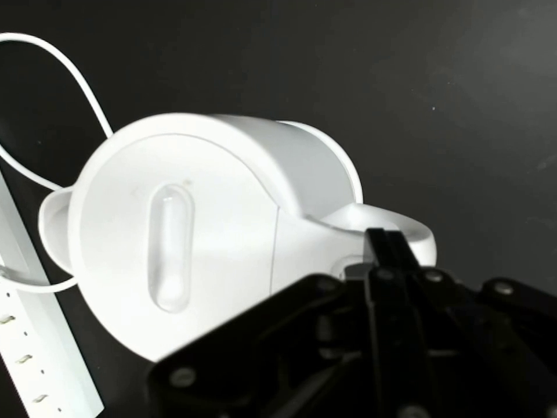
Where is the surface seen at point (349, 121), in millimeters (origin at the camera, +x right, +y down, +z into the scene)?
(58, -71, 342)

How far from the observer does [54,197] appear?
0.22 meters

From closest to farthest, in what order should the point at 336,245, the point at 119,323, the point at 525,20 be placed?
the point at 336,245 → the point at 119,323 → the point at 525,20

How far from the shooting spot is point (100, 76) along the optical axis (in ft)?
1.32

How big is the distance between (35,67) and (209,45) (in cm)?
17.9

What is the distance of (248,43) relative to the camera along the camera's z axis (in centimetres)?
35.9

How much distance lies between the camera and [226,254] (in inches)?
7.45

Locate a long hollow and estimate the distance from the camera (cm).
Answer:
[170, 256], 20.0 cm

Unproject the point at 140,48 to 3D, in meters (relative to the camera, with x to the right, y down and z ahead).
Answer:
(-0.121, -0.142, 0.388)

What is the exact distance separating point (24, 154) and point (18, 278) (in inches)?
4.81

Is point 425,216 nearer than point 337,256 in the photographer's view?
No

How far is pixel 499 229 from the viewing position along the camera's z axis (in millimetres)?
321

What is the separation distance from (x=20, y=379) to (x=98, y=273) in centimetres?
31.3

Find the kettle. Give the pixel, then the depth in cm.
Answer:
(220, 220), 18.8 cm

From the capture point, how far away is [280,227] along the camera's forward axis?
182 mm

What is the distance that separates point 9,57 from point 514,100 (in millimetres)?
453

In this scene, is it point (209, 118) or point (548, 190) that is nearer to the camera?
point (209, 118)

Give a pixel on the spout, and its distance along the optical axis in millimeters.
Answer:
(55, 231), 225 millimeters

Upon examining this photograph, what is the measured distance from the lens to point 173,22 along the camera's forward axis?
14.80 inches

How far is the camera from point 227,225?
0.614ft

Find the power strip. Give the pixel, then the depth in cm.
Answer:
(22, 249), 44.5 cm
